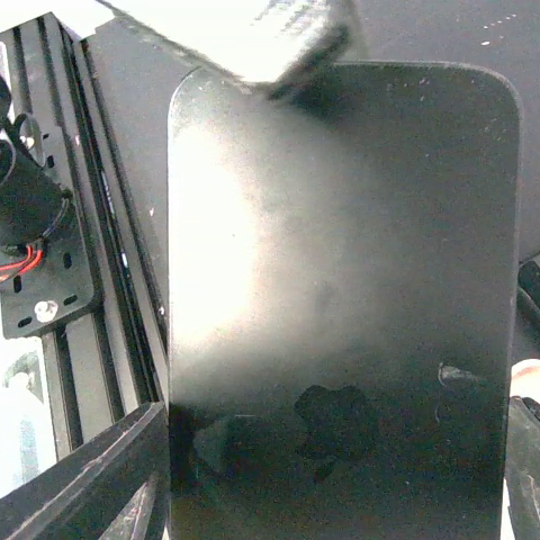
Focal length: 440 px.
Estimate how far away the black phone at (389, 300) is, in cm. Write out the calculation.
Actual span ≈ 7.1 cm
Opposite edges: (169, 300), (514, 300)
Span in pixels = 514 - 169 = 345 px
Depth = focal length * actual span / span in pixels = 440 * 7.1 / 345 = 9.1 cm
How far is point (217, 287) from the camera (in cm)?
9.0
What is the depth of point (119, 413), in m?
0.277
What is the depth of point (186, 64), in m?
0.423
